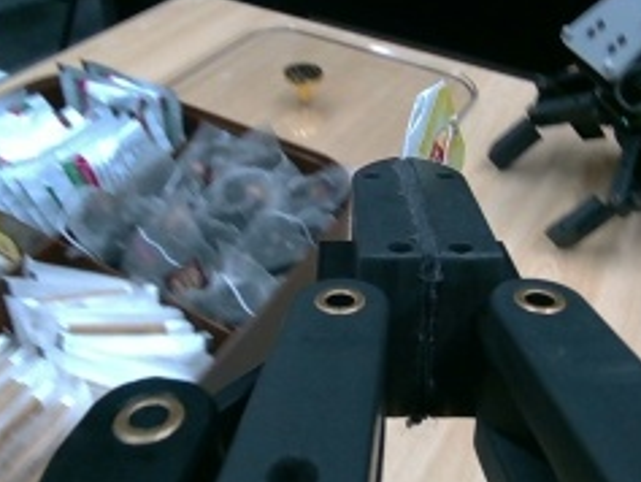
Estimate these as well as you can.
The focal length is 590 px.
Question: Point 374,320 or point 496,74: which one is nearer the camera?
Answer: point 374,320

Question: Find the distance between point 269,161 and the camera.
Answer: ~0.344 metres

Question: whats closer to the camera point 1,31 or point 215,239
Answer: point 215,239

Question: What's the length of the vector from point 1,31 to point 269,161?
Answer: ~2.256 metres

